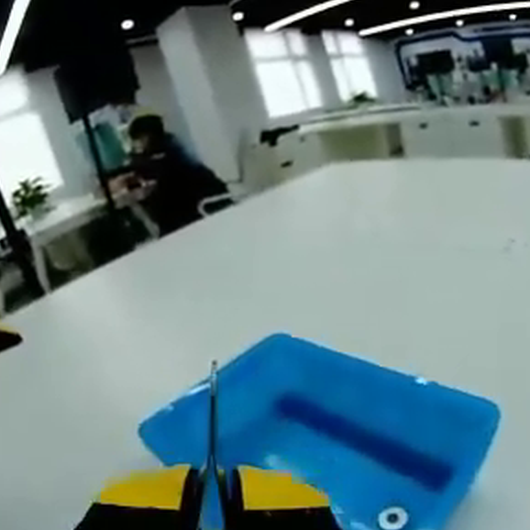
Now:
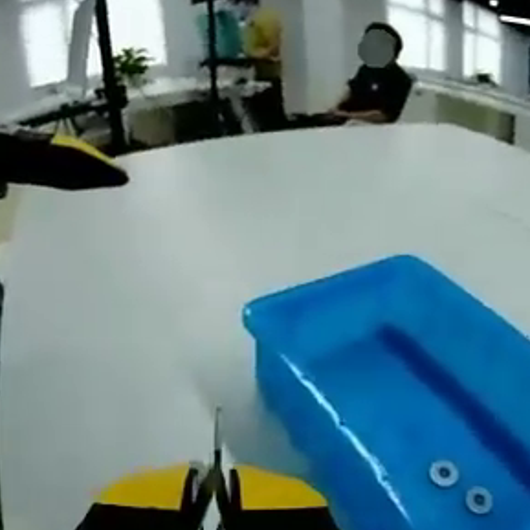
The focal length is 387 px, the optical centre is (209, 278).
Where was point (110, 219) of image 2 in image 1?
[37, 367]
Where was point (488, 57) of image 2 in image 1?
[360, 76]
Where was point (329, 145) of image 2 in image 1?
[219, 231]
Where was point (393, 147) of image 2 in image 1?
[280, 211]
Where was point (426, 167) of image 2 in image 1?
[311, 220]
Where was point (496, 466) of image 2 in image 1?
[403, 482]
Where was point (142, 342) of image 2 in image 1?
[82, 472]
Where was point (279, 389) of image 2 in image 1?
hidden
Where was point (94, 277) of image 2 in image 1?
[33, 426]
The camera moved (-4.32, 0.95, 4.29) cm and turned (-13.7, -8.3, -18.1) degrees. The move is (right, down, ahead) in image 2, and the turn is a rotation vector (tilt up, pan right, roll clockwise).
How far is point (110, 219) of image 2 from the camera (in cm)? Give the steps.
In image 1: (37, 367)
Lens distortion: too large to triangulate
Estimated depth ≈ 43.5 cm
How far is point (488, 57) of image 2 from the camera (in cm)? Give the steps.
In image 1: (360, 76)
Lens distortion: too large to triangulate
Estimated depth ≈ 408.7 cm
